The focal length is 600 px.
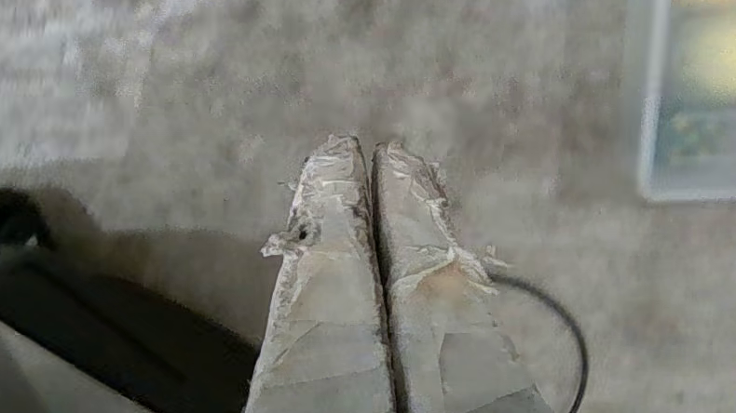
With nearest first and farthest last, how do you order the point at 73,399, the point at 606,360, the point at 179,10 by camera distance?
the point at 73,399 → the point at 179,10 → the point at 606,360

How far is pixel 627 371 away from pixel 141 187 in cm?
49.5

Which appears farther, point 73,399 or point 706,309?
point 706,309

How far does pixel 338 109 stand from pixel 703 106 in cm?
28.3

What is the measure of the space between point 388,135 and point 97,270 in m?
0.31

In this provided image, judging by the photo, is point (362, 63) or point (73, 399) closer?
point (73, 399)

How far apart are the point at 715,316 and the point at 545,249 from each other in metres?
0.18

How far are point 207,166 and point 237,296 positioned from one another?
131 mm

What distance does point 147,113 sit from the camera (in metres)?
0.52

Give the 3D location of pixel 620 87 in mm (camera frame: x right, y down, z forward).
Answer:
(209, -99, 518)

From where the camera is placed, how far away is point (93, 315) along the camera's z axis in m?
0.36

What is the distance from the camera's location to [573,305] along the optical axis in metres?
0.58

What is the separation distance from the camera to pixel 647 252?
1.857 feet

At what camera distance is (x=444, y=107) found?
1.718ft

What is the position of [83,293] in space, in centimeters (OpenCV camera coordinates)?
(-18.2, 5.6, 37.2)

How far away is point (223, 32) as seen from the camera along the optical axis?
50.2cm

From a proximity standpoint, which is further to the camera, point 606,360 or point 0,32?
point 606,360

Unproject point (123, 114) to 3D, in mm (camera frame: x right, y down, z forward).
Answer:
(-220, -82, 524)

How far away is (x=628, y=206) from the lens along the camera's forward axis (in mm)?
552

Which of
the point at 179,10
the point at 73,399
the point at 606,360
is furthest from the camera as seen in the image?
the point at 606,360

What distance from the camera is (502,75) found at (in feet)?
1.69

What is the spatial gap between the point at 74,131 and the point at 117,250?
119 millimetres

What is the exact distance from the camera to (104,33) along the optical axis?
0.50 metres
